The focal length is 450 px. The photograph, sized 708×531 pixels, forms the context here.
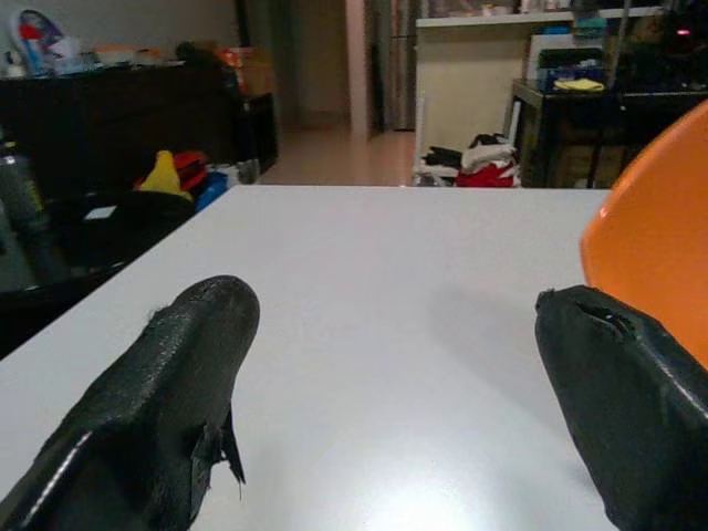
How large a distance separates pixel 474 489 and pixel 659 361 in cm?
20.6

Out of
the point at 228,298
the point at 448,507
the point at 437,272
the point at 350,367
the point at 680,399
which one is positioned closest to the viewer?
the point at 680,399

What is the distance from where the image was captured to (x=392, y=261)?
1.583ft

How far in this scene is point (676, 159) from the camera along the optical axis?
222mm

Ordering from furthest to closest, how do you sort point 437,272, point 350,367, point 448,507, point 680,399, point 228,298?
point 437,272
point 350,367
point 448,507
point 228,298
point 680,399

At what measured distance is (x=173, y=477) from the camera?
6.5cm

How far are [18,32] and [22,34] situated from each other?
2.7 centimetres

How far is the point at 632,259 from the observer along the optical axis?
0.223 metres

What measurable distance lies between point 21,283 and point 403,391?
98.5cm

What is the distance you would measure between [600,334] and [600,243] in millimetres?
166

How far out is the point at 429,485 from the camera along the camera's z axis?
0.246 metres

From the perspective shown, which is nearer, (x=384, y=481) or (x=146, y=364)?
(x=146, y=364)

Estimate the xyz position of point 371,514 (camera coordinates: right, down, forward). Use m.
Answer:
(0.005, 0.129, 0.232)

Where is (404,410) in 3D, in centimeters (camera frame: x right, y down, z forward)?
(2.9, 9.5, 29.4)

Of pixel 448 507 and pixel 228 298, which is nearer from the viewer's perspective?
pixel 228 298

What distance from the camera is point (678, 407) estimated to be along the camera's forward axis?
0.062 meters

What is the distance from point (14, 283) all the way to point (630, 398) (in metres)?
1.174

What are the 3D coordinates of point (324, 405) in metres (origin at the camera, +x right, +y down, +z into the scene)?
(-0.024, 0.093, 0.301)

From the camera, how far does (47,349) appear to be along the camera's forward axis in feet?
1.219

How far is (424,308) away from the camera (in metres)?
0.401

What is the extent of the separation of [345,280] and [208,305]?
370mm

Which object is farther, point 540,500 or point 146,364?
point 540,500

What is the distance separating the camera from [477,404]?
29.7cm
